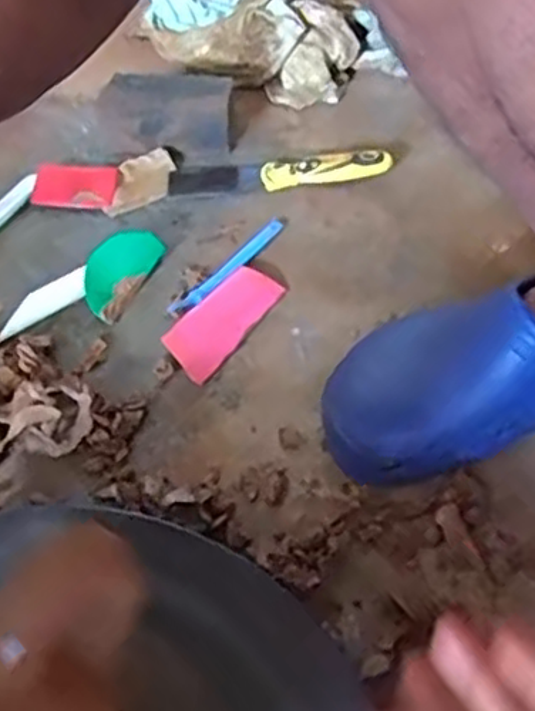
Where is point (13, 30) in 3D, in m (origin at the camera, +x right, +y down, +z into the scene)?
(-0.083, -0.106, 0.265)

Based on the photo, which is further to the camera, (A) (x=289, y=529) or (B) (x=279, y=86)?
(B) (x=279, y=86)

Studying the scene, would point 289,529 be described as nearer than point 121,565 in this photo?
No

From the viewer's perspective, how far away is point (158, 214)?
71.2cm

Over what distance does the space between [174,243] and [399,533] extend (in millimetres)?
303

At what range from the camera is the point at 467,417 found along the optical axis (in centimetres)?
52.8

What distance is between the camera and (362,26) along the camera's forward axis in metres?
0.800

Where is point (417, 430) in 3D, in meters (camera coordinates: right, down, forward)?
(0.093, 0.046, 0.528)

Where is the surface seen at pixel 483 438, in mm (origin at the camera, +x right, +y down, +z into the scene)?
(135, 52, 536)

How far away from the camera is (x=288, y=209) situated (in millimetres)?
707

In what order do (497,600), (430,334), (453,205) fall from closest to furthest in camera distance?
1. (497,600)
2. (430,334)
3. (453,205)

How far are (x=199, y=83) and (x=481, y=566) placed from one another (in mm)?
477

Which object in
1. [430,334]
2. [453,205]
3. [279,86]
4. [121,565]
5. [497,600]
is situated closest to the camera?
[121,565]

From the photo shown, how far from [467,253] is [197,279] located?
0.702 feet

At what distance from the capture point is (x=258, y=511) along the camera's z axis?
1.766ft

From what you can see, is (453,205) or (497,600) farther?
(453,205)

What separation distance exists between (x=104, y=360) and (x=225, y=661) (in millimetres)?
278

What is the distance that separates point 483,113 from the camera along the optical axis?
0.315 meters

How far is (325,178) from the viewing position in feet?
2.360

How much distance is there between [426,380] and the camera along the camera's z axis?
1.790 ft

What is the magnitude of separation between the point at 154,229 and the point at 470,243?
25.8cm

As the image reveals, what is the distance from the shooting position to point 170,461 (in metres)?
0.561

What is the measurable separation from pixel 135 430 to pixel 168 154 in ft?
0.942
